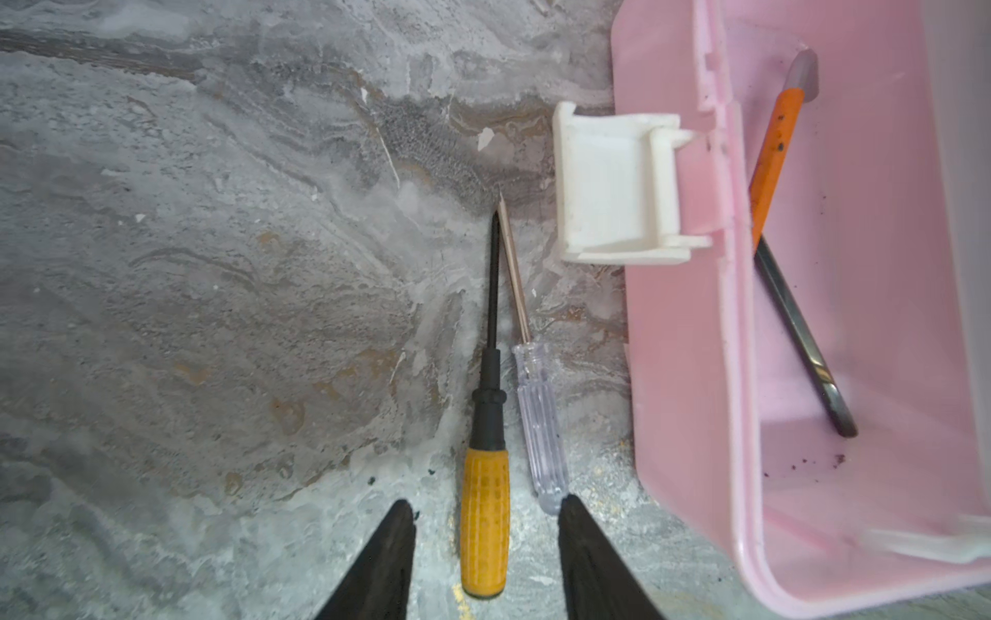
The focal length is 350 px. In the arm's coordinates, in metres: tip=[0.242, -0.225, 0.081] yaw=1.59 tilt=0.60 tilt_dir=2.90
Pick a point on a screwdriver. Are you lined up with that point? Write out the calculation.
Screwdriver: at (538, 407)
Going straight down, the gripper lands at: (455, 454)
Error right in the image: about 0.037 m
Error up in the image: about 0.020 m
Image right, in the arm's axes = (cos(yaw), sin(yaw)) = (cos(1.59), sin(1.59)) = (-0.019, 1.000)
Image up, in the arm's axes = (-sin(yaw), cos(yaw)) = (-1.000, -0.019)
Move = error right * image right + error up * image up = 0.037 * (-0.019, 1.000) + 0.020 * (-1.000, -0.019) = (-0.021, 0.037) m
Goal = tip + move = (0.242, -0.225) + (-0.021, 0.037) = (0.221, -0.188) m
Distance to move = sqrt((-0.021)^2 + 0.037^2) = 0.043 m
Lined up (within 0.02 m)? 0.043 >= 0.02, so no
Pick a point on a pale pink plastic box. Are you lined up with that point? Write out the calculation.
Pale pink plastic box: at (745, 459)
Going straight down, the gripper lands at: (455, 454)
Error right in the image: about 0.085 m
Error up in the image: about 0.011 m
Image right, in the arm's axes = (cos(yaw), sin(yaw)) = (cos(1.59), sin(1.59)) = (-0.019, 1.000)
Image up, in the arm's axes = (-sin(yaw), cos(yaw)) = (-1.000, -0.019)
Move = error right * image right + error up * image up = 0.085 * (-0.019, 1.000) + 0.011 * (-1.000, -0.019) = (-0.013, 0.085) m
Goal = tip + move = (0.242, -0.225) + (-0.013, 0.085) = (0.229, -0.140) m
Distance to move = sqrt((-0.013)^2 + 0.085^2) = 0.086 m
Lined up (within 0.02 m)? 0.086 >= 0.02, so no
